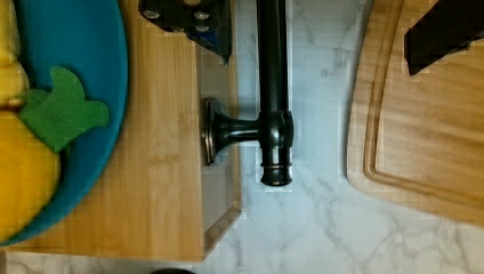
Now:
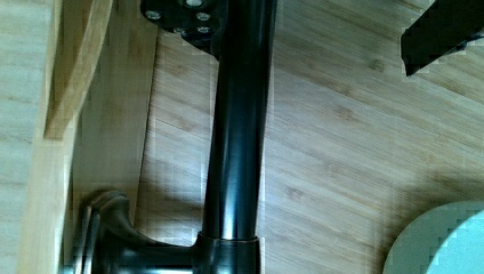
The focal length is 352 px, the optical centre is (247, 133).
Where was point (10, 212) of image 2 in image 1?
[392, 120]
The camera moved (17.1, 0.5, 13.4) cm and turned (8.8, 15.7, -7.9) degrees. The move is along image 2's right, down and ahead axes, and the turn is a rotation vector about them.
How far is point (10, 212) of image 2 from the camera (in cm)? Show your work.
In image 1: (392, 120)
Lens distortion: small
Without the rotation = (392, 120) rotated by (-8.8, -15.7, 7.9) degrees = (286, 186)
Shift in x = 286 - 10 = 276 px
Pixels from centre = 286 - 247 = 39 px
Depth = (focal length * move right - pixels from centre * move ahead) / shift = (352 * 17.1 - 39 * 13.4) / 276 = (6019.2 - 522.6) / 276 = 5496.6 / 276 = 19.9 cm
